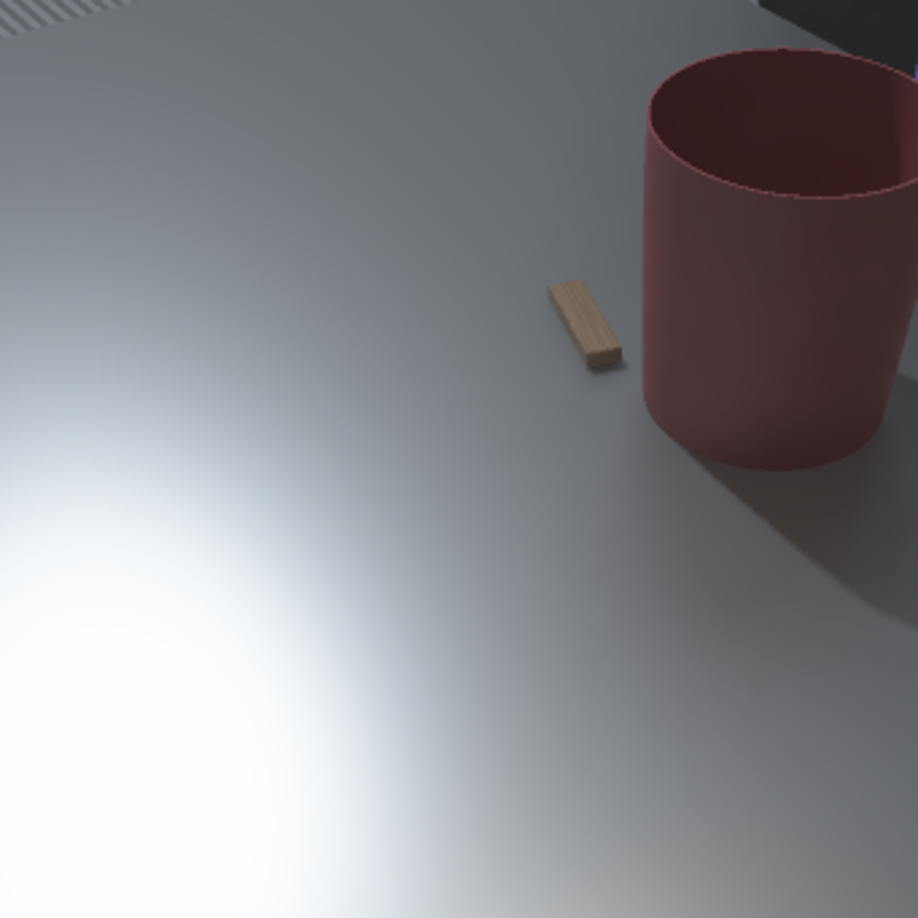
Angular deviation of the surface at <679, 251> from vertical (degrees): 2 deg
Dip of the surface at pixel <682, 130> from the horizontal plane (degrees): 89 deg
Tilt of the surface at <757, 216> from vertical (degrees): 1 deg
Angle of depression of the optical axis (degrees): 39 deg
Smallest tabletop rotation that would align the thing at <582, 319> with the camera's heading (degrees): 14 deg
